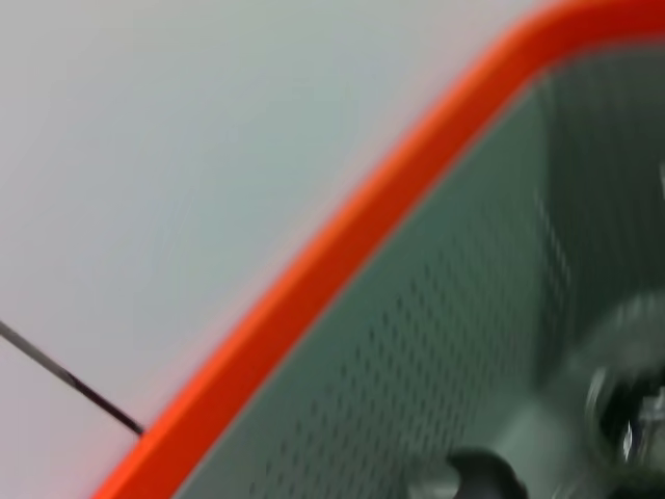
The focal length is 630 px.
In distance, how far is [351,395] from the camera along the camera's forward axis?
0.279 metres

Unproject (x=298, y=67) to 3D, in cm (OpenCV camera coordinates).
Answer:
(-1.0, -7.0, 23.8)

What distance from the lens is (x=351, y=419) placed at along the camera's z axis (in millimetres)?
284

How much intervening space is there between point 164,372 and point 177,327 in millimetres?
18

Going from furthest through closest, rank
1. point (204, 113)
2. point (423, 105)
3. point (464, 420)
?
1. point (464, 420)
2. point (423, 105)
3. point (204, 113)

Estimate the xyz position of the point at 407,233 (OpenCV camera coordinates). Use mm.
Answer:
(35, -9, 272)

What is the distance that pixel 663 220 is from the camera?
337mm

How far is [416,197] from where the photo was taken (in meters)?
0.269

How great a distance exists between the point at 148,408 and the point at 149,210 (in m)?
0.075

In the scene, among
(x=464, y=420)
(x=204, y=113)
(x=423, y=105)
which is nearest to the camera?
(x=204, y=113)

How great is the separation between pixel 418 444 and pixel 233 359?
0.125 m

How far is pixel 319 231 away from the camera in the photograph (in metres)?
0.257

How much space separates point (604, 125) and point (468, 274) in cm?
9.6

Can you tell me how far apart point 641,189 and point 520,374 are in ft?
0.380

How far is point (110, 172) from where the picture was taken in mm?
213

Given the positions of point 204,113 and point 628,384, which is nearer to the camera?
point 204,113

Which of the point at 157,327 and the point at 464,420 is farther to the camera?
the point at 464,420

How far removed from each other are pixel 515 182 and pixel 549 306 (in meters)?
0.085

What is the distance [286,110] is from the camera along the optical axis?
0.240m

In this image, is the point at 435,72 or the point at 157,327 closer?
the point at 157,327

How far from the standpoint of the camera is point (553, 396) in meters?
0.361

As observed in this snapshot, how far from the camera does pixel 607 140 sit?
0.308m

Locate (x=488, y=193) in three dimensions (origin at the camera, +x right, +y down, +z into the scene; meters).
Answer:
(0.075, -0.028, 0.293)
